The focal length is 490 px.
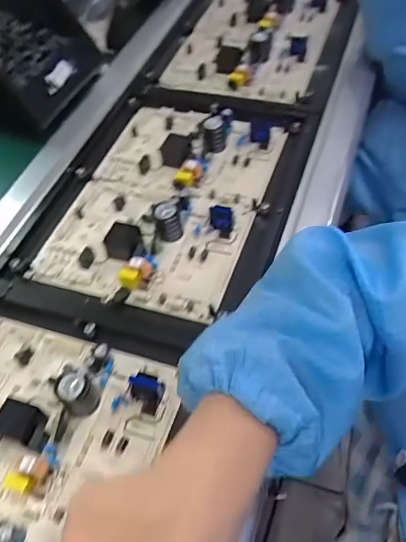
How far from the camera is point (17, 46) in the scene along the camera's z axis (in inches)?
25.29

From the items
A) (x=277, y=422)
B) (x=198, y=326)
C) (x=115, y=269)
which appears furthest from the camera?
(x=115, y=269)

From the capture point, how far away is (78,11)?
63.2 centimetres

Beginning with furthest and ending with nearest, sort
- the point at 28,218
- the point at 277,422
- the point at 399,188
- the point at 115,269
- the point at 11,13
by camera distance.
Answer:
the point at 399,188, the point at 11,13, the point at 28,218, the point at 115,269, the point at 277,422

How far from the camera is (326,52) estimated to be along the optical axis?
0.707 meters

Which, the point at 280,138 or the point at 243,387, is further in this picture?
the point at 280,138

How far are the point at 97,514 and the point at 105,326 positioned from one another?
0.208m

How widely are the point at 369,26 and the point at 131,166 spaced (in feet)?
1.161

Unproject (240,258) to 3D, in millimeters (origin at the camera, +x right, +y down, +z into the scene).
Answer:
(37, -13, 488)

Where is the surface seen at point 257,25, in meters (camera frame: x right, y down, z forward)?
(0.077, -0.350, 0.706)

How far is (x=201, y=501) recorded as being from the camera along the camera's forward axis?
23.7 cm

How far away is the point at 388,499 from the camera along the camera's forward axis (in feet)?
1.569

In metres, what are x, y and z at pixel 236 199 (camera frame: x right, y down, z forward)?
(0.036, -0.077, 0.527)

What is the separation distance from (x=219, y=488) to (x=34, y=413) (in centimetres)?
19.5

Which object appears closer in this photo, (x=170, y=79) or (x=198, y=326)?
(x=198, y=326)

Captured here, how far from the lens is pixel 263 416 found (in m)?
0.256

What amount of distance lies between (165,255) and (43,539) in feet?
0.881

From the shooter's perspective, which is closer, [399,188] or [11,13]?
[11,13]

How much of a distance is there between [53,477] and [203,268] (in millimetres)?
223

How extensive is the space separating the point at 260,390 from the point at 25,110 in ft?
1.602

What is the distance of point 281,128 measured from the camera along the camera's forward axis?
602mm

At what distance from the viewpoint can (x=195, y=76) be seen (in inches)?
27.27

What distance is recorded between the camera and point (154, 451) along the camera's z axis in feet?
1.225
